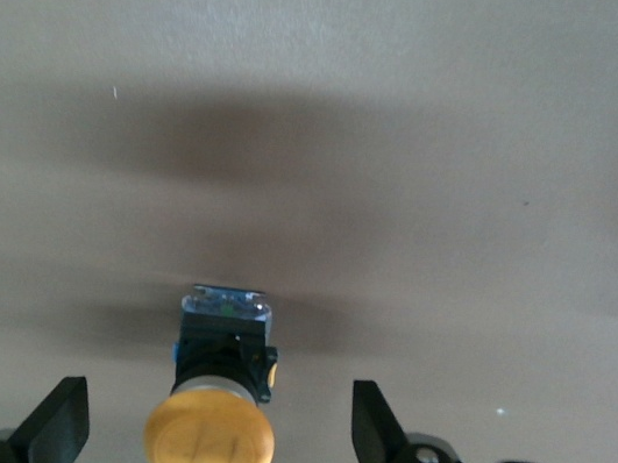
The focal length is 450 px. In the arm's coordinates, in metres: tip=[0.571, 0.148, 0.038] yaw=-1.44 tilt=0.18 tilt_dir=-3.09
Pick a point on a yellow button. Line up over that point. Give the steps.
Yellow button: at (211, 444)
Spot straight below the gripper: (224, 391)
Offset right in the picture ≈ -0.001 m
Offset up in the picture ≈ 0.008 m, ignoring height (the point only appears below the landing spot because of the viewpoint)
Picture right, in the arm's axes = (cos(yaw), sin(yaw)) = (cos(-1.44), sin(-1.44)) = (0.130, -0.991)
Picture up, in the arm's axes = (-sin(yaw), cos(yaw)) = (0.991, 0.130)
Move = offset right × picture right + offset up × picture up = -0.001 × (0.130, -0.991) + 0.008 × (0.991, 0.130) = (0.008, 0.002) m
Target = tip + move = (0.571, 0.148) + (0.008, 0.002) = (0.579, 0.150) m
Distance to move = √(0.008² + 0.002²) = 0.008 m
Lined up already (within 0.02 m)? 0.008 < 0.02, so yes
